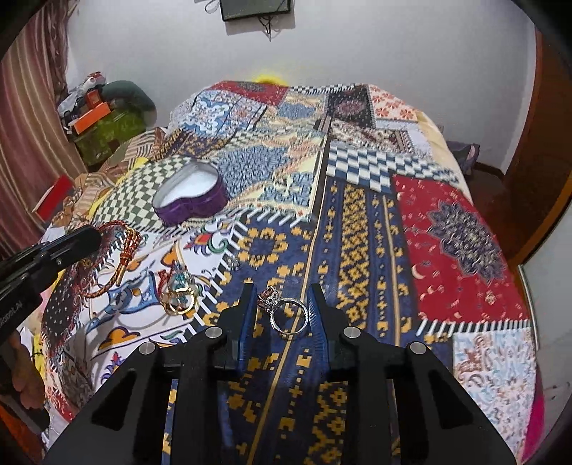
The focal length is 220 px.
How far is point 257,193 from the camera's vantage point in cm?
22.6

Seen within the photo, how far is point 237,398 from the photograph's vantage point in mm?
86

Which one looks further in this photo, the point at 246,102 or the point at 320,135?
the point at 246,102

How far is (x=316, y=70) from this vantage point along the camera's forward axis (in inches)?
40.87

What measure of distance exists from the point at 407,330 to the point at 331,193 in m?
0.151

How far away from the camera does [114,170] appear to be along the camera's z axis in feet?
2.610

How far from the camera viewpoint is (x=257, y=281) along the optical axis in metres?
0.154

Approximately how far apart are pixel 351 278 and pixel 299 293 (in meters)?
0.039

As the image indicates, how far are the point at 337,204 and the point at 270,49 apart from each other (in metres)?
1.310

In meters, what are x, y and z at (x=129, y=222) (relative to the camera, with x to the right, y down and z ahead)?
(-0.222, -0.021, 0.275)

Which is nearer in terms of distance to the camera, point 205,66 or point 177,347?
point 177,347

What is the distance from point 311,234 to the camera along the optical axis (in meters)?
0.187

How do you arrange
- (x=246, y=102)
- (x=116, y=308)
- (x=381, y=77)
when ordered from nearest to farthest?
(x=116, y=308), (x=246, y=102), (x=381, y=77)

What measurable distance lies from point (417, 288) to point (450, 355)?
0.199 feet

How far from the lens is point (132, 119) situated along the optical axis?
4.011 feet

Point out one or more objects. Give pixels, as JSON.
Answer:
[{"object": "curtain", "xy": [32, 125]}]

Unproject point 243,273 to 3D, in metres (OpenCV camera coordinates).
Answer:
(-0.026, 0.027, 0.162)

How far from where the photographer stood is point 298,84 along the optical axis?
3.701 ft
